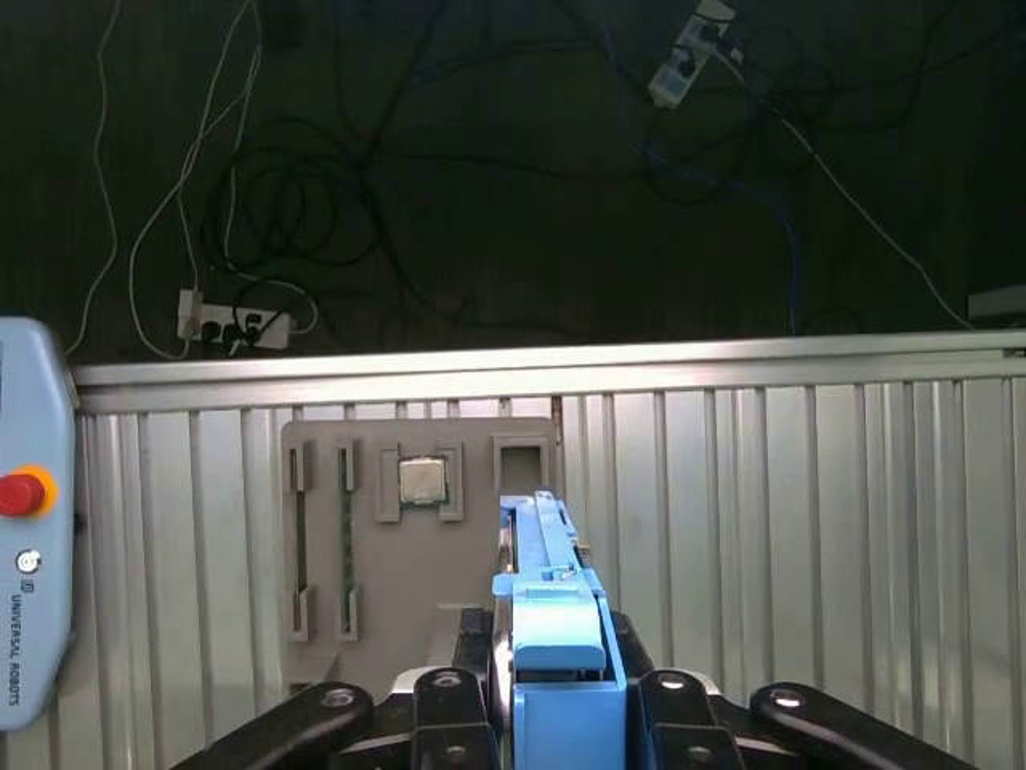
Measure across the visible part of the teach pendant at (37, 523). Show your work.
True size ≈ 28.4 cm
Edges: (37, 321), (37, 716)
Size in pixels = 716 − 321 = 395 px
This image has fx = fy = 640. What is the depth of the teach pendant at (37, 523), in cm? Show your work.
Distance from the camera = focal length × true size ÷ size in pixels = 640 × 28.4 ÷ 395 = 46.0 cm
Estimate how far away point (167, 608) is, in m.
0.487
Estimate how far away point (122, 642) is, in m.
0.486
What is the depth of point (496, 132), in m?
1.321
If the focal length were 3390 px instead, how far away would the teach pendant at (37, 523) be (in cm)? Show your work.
Distance from the camera = focal length × true size ÷ size in pixels = 3390 × 28.4 ÷ 395 = 243.7 cm
